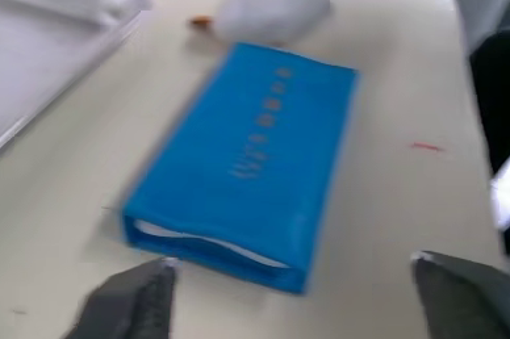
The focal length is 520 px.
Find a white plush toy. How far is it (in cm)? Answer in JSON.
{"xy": [274, 9], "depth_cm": 35.5}
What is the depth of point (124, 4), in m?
0.36
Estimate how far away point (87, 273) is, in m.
0.23
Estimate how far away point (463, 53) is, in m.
0.42
